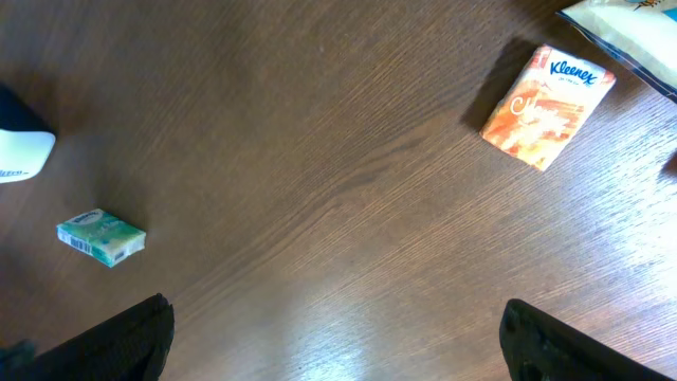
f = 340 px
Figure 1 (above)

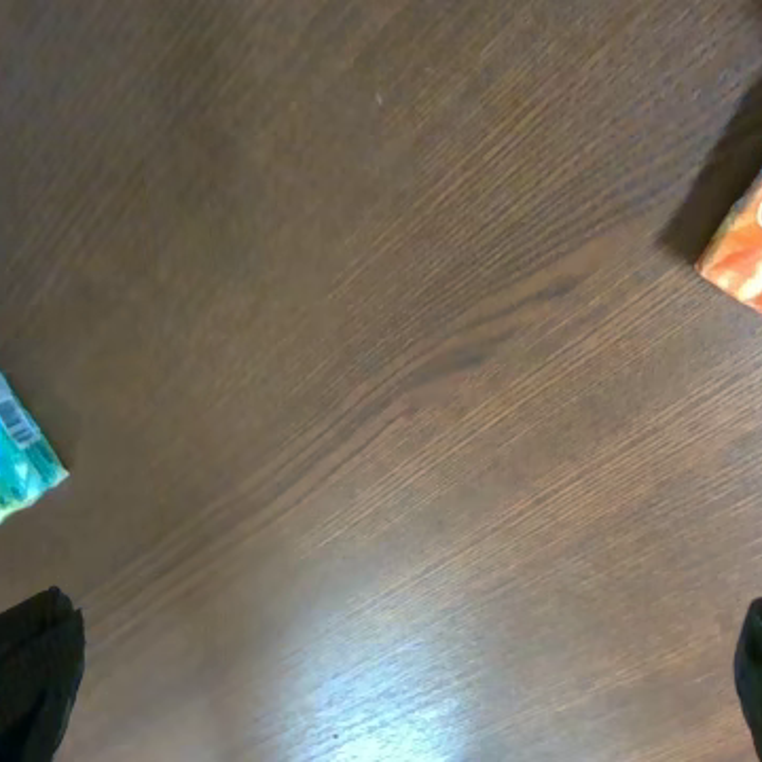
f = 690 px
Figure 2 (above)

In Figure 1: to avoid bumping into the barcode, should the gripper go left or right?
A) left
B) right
B
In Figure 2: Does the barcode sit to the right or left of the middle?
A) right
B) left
B
